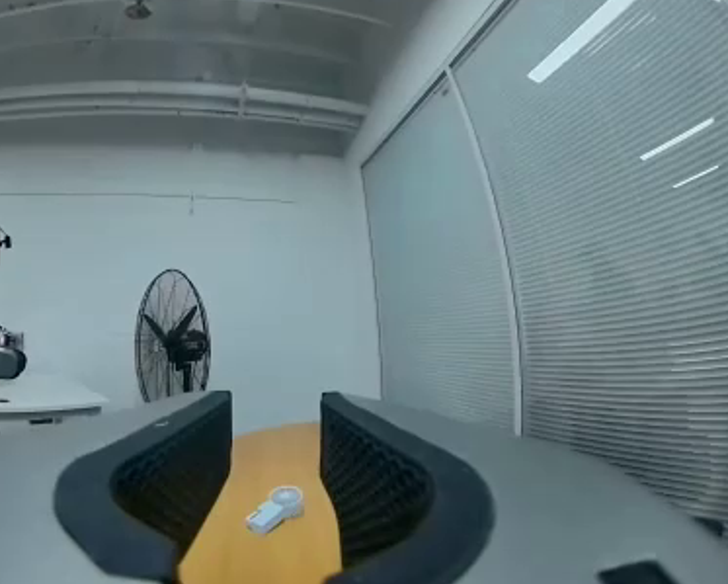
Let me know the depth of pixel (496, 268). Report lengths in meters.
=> It's 1.32 m away.
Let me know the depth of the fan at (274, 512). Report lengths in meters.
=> It's 0.52 m away.
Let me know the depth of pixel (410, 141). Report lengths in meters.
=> It's 1.79 m away.
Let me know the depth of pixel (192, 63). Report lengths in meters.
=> It's 1.91 m away.
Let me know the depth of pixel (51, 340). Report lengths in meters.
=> It's 1.40 m away.
